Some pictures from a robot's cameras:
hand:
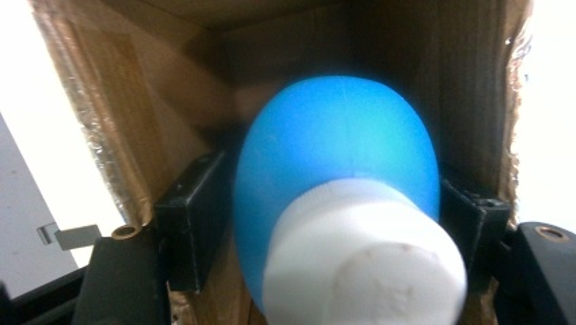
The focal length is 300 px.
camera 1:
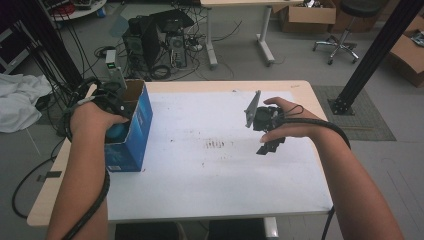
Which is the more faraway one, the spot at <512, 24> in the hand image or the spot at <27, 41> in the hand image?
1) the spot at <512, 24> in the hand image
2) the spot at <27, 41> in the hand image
2
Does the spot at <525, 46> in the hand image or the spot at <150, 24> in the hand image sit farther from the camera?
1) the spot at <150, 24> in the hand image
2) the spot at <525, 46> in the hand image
1
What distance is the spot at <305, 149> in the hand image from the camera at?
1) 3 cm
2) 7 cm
2
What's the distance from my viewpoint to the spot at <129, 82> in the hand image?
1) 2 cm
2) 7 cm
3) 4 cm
2
